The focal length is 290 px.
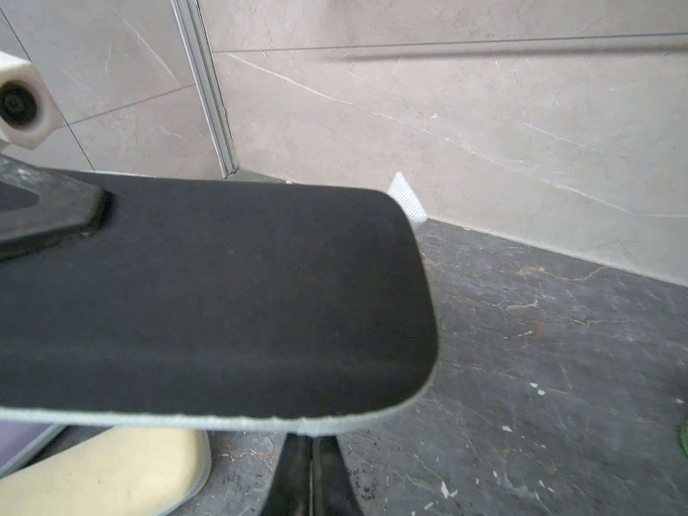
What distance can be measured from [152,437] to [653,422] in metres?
0.41

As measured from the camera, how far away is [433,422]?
10.57 inches

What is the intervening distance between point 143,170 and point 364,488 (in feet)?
2.11

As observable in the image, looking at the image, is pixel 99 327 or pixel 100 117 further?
pixel 100 117

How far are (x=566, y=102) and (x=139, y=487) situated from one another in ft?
1.75

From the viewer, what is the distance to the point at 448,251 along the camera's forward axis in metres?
0.43

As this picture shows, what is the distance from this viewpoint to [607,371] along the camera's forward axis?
0.30 m

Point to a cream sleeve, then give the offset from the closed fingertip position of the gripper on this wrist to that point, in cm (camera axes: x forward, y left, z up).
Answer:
(96, 474), offset (10.1, 17.4, -9.9)

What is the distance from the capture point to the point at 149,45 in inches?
19.92

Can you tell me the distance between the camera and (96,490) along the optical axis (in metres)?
0.19

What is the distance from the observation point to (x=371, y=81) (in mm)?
449

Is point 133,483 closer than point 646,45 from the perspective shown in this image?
Yes

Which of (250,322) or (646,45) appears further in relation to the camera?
(646,45)

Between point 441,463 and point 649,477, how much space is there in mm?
150

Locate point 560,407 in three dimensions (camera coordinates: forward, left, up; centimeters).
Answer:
(27.9, -19.1, -12.5)

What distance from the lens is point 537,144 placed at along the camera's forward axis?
39.0 cm

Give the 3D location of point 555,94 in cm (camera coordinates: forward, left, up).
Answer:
(35.6, -23.9, 17.3)

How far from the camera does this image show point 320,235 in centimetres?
10.6
